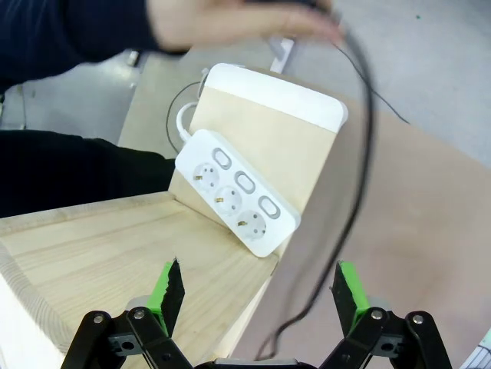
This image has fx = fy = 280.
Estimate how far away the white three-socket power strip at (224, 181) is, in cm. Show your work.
Physical size ≈ 18.1 cm
Edge pixels: (185, 142), (283, 240)
Apparent size = sqrt((283 - 185)^2 + (240 - 142)^2) = 139 px
Distance = focal length * physical size / apparent size = 280 * 18.1 / 139 = 36.5 cm
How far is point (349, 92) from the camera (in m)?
1.185
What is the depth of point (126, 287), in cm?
19.6
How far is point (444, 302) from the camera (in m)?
0.333
